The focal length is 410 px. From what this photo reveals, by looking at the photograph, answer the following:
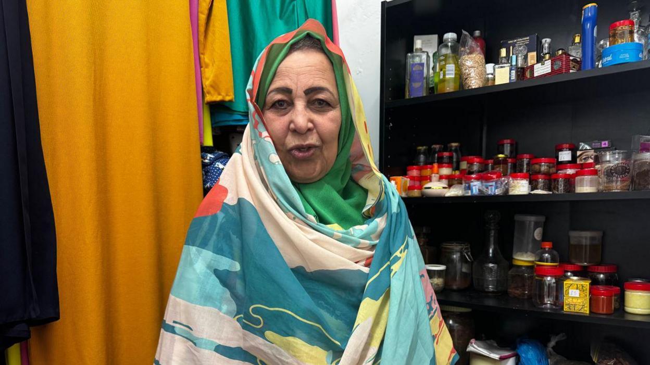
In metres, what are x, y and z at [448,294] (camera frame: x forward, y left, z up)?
(1.53, -0.46, -0.42)

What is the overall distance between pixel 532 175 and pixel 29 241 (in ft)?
4.82

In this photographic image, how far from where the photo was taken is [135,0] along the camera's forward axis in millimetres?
1163

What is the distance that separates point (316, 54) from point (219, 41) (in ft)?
1.55

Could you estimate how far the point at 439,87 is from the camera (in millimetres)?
1569

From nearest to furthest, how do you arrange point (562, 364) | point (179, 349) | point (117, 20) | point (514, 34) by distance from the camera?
point (179, 349)
point (117, 20)
point (562, 364)
point (514, 34)

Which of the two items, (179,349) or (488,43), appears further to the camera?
(488,43)

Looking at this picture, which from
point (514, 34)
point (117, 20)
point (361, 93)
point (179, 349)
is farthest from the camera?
point (361, 93)

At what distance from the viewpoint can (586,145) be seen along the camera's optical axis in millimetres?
1455

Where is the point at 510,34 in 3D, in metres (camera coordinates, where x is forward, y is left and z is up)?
(1.71, -0.77, 0.61)

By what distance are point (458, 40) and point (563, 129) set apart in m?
0.56

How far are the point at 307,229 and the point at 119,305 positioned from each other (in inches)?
23.7

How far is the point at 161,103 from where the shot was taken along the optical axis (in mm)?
1223

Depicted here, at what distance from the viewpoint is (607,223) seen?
4.87 feet

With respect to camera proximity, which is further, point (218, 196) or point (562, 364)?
point (562, 364)

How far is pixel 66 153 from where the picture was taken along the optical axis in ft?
3.37

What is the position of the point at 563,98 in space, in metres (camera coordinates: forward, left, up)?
(1.53, -0.88, 0.31)

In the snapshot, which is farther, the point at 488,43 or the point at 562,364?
the point at 488,43

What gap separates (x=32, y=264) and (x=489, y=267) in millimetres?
1436

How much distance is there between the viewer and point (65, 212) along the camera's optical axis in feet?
3.35

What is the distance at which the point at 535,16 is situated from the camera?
1648mm

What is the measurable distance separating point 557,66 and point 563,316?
2.55 ft

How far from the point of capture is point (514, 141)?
5.26ft
